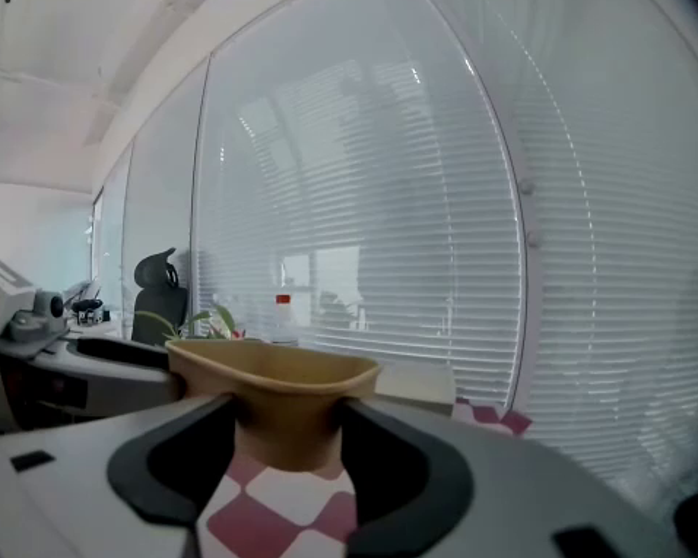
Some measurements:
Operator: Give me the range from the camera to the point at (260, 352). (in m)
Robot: 0.154 m.
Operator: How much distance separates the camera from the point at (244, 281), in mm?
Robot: 697 mm.
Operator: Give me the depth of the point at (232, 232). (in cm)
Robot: 71.4 cm.
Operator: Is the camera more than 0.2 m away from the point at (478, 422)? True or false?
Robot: True.
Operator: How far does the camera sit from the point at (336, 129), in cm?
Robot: 57.4 cm.
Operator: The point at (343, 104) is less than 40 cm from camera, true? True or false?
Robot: False.
